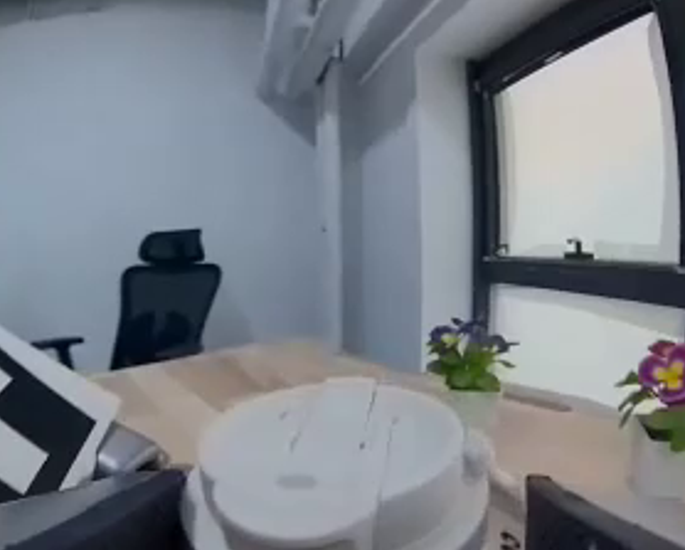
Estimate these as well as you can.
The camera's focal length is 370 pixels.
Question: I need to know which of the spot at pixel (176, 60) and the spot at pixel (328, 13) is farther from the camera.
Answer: The spot at pixel (176, 60).

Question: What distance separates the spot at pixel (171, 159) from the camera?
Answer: 2.16 m or so.

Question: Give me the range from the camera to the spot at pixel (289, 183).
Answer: 2.42 m, roughly.

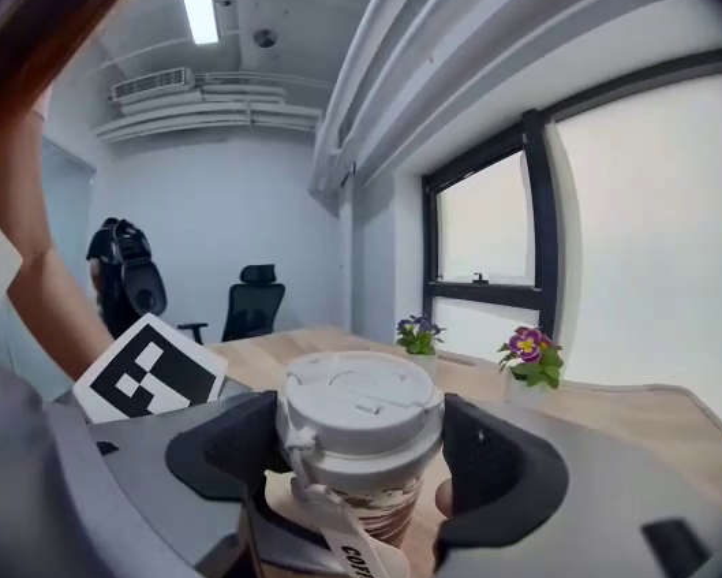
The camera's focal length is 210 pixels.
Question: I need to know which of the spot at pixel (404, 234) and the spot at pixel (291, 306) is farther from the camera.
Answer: The spot at pixel (291, 306).

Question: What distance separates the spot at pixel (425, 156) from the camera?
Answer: 1.23 m or so.

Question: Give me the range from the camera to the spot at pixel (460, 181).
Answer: 1.22 m, roughly.

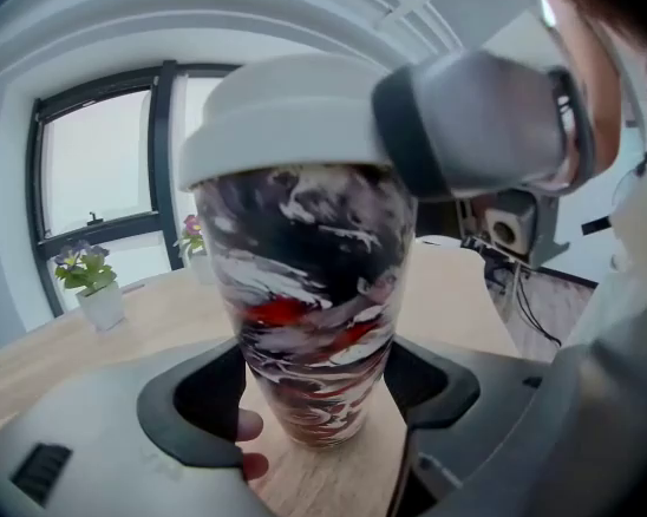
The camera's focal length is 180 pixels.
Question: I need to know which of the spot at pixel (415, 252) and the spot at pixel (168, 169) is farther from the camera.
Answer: The spot at pixel (168, 169).

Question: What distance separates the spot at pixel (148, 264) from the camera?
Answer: 0.72 m or so.

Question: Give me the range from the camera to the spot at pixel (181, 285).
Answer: 0.34 m, roughly.

